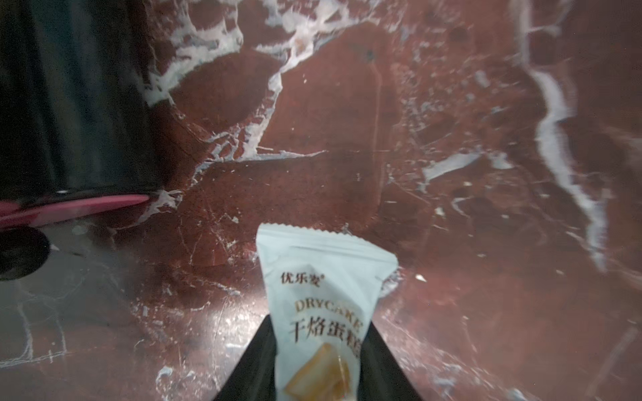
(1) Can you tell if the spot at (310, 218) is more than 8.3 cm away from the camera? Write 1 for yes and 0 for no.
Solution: 1
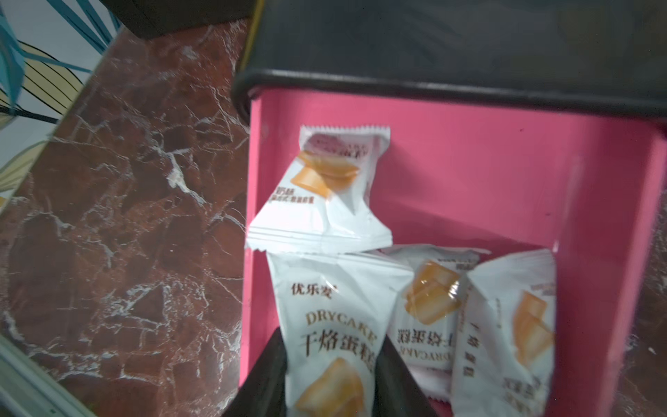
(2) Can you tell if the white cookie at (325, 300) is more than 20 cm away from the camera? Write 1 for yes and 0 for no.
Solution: 0
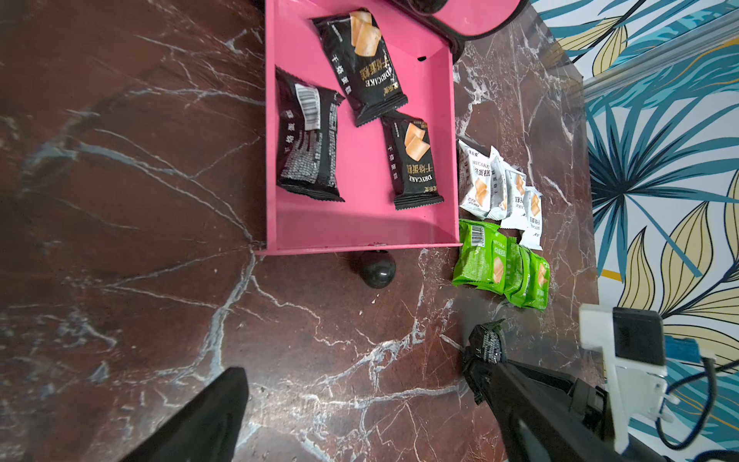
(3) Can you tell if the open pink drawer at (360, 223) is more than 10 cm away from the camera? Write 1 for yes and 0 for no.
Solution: 1
